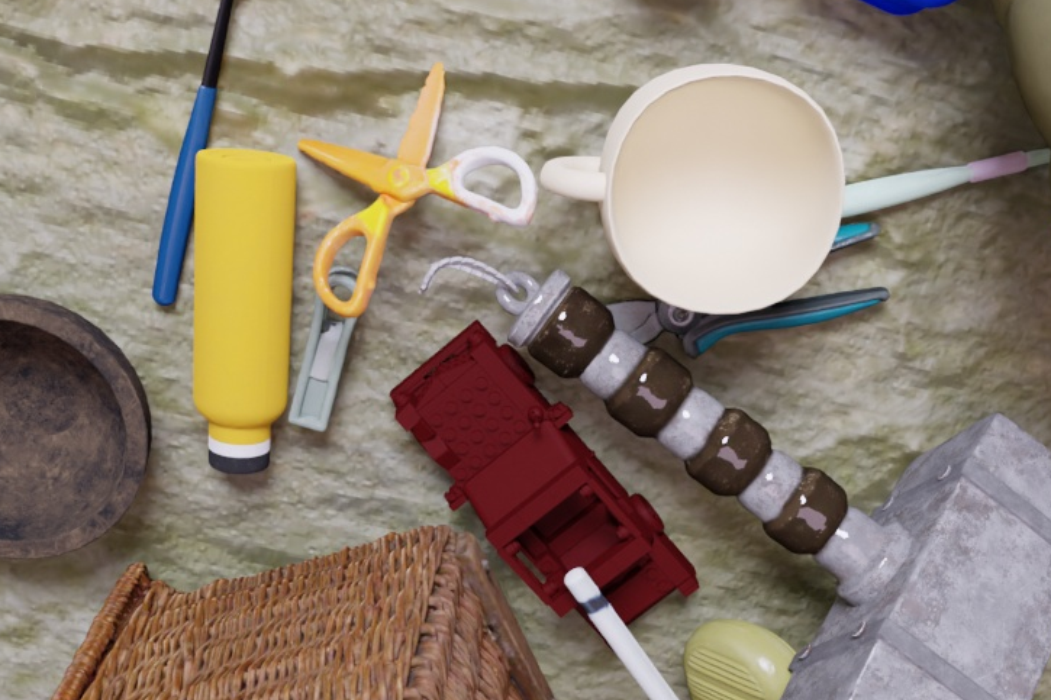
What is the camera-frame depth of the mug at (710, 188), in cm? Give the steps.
Edges: (630, 96), (808, 282)
Real size across the line of sight ≈ 10.9 cm
Size in the image = √((808 - 630)² + (282 - 96)²) = 257 px
Focal length ≈ 1330 px
Depth = focal length × real size / size in the image = 1330 × 10.9 / 257 = 56.4 cm
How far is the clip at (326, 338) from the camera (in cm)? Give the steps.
Edges: (347, 267), (305, 429)
Real size across the line of sight ≈ 7.8 cm
Size in the image = √((347 - 305)² + (429 - 267)²) = 167 px
Depth = focal length × real size / size in the image = 1330 × 7.8 / 167 = 62.1 cm
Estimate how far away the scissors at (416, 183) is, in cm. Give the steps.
Edges: (314, 289), (531, 170)
Real size across the line of sight ≈ 10.5 cm
Size in the image = √((531 - 314)² + (289 - 170)²) = 247 px
Depth = focal length × real size / size in the image = 1330 × 10.5 / 247 = 56.5 cm
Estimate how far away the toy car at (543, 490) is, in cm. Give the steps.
Edges: (425, 361), (641, 616)
Real size across the line of sight ≈ 16.0 cm
Size in the image = √((641 - 425)² + (616 - 361)²) = 334 px
Depth = focal length × real size / size in the image = 1330 × 16.0 / 334 = 63.7 cm
